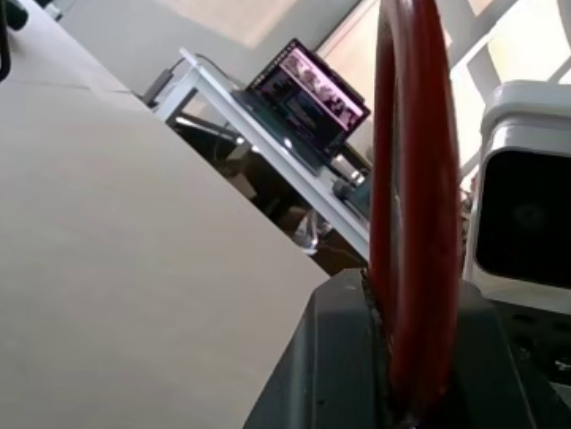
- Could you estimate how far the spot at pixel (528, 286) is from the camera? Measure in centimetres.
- Maybe 16.4cm.
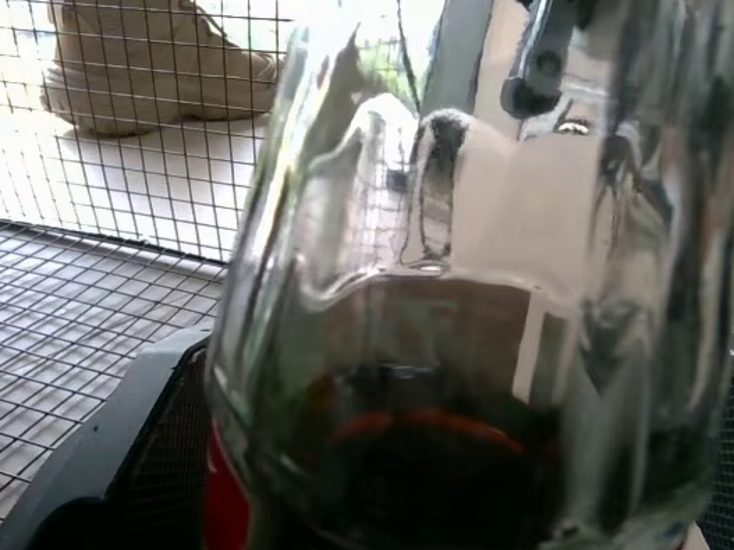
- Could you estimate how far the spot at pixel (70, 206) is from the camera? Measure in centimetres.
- Maybe 34.8cm.
